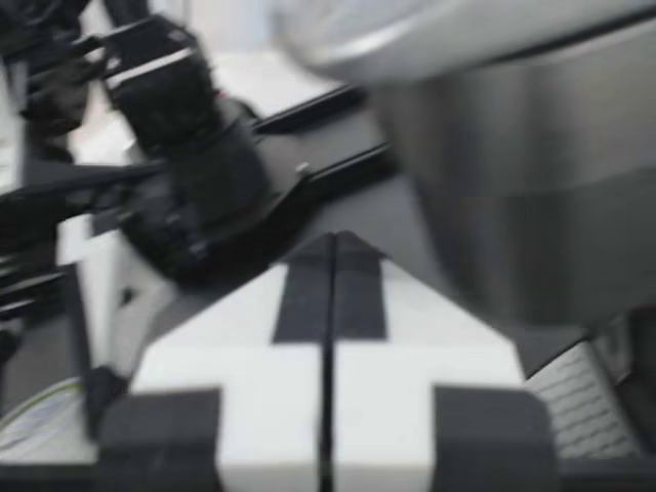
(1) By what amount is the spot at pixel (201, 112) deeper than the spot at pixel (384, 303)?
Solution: Close to 18.6 inches.
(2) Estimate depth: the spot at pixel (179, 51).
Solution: 20.4 inches, roughly.
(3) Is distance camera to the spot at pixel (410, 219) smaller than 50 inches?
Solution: yep
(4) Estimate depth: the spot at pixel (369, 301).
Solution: About 3.4 inches from the camera.
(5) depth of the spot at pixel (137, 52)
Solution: About 20.4 inches.
